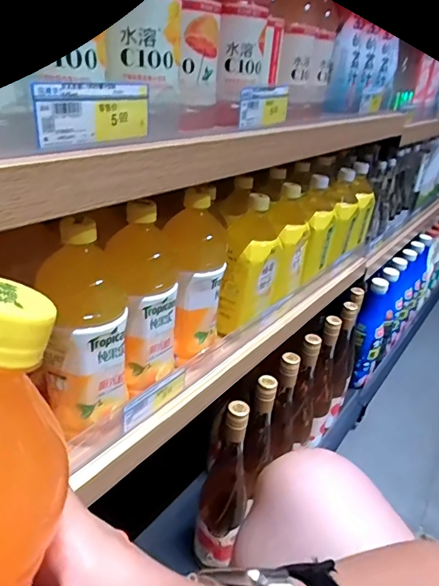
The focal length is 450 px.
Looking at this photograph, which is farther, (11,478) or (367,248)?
(367,248)

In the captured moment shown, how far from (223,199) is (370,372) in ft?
2.219

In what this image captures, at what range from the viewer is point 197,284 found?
1.746ft

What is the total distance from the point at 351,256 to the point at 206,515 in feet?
1.837

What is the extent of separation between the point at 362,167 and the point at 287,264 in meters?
0.339

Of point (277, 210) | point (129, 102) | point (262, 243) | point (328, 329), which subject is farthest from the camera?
point (328, 329)

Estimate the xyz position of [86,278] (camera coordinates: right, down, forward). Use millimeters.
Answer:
(-119, -13, 404)

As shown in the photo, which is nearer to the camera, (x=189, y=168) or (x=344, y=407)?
(x=189, y=168)

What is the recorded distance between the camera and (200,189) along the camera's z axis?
51.5 centimetres

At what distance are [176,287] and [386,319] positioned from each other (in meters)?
0.807

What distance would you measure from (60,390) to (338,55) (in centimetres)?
54.9

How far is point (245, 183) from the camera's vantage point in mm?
708

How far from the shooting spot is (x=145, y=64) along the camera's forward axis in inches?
13.65

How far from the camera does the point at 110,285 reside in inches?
16.70

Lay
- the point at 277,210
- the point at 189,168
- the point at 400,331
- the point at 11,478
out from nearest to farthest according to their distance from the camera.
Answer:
the point at 11,478, the point at 189,168, the point at 277,210, the point at 400,331

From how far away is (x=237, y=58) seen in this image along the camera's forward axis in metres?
0.436

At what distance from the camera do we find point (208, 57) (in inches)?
15.98

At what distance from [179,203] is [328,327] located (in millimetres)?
444

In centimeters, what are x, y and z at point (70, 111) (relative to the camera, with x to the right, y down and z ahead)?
(-9.8, -11.9, 29.7)

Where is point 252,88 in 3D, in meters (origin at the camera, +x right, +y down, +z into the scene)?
(0.033, -0.204, 0.452)

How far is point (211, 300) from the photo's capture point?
0.555 meters

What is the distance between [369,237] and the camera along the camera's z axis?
1.057 m

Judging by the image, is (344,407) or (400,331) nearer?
(344,407)
